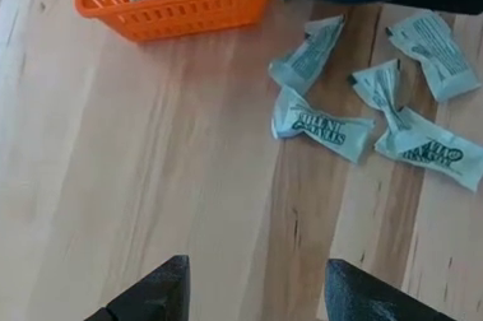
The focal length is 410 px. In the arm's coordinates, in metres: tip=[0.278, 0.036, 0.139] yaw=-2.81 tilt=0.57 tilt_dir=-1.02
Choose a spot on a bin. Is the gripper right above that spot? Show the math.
Bin: at (173, 3)
Going straight down, the gripper lands at: (277, 288)
Gap right in the picture ≈ -0.050 m
Gap up in the picture ≈ 0.150 m
Picture right, in the arm's axes = (cos(yaw), sin(yaw)) = (cos(-2.81), sin(-2.81)) = (-0.946, -0.326)
Picture up, in the arm's axes = (-sin(yaw), cos(yaw)) = (0.326, -0.946)
Move = gap right × picture right + gap up × picture up = -0.050 × (-0.946, -0.326) + 0.150 × (0.326, -0.946) = (0.096, -0.126) m
New position = tip + move = (0.278, 0.036) + (0.096, -0.126) = (0.374, -0.090) m
Distance to move = √(0.096² + (-0.126)²) = 0.158 m
Lined up (within 0.02 m)? 0.158 ≥ 0.02, so no
